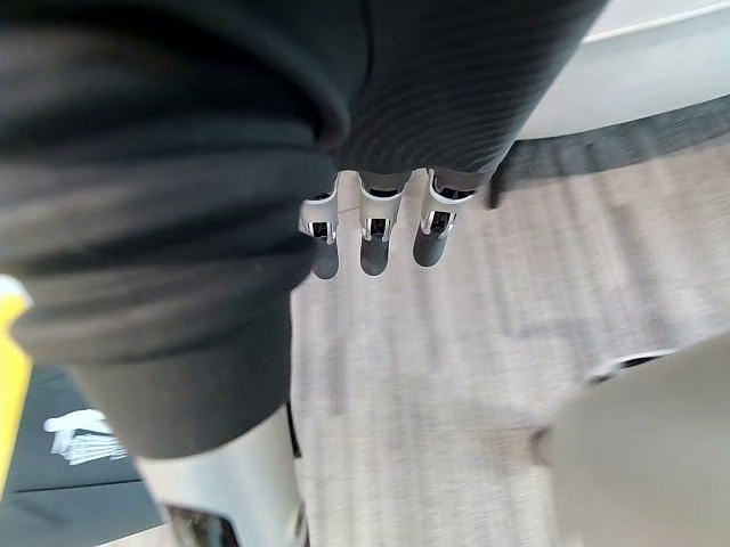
Hey, which is nearer the camera, pixel (632, 503) or pixel (347, 310)? -> pixel (632, 503)
Who is nearer to the camera, pixel (494, 195) or pixel (550, 357)? -> pixel (550, 357)
Measure how far pixel (697, 46) and pixel (494, 195) are from each other. -> 33.5 cm
I need to know which of pixel (697, 46) and pixel (524, 320) is farther from the camera. -> pixel (524, 320)
does pixel (467, 127) sit further than 5 cm away from the lens
(Y/N) -> Y
Find the distance between pixel (550, 357) and pixel (347, 310). -> 35.7 cm
